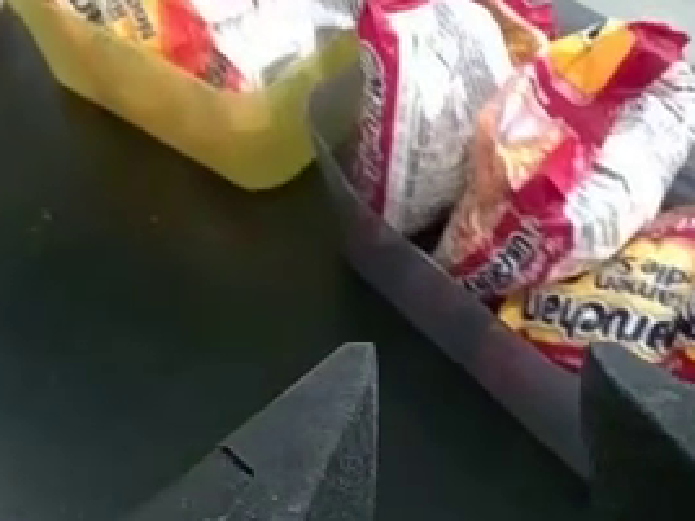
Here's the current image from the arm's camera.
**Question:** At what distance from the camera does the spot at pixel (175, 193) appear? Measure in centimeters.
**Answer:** I'd estimate 41.8 cm.

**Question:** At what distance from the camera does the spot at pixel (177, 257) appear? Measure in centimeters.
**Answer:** I'd estimate 38.9 cm.

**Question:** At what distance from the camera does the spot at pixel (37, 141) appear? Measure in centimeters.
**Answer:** I'd estimate 45.0 cm.

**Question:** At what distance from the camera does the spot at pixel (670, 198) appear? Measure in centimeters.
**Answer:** I'd estimate 36.7 cm.

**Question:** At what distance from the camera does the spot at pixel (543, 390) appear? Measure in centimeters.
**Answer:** I'd estimate 28.8 cm.

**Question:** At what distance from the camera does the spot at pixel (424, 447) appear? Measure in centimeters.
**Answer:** I'd estimate 31.7 cm.

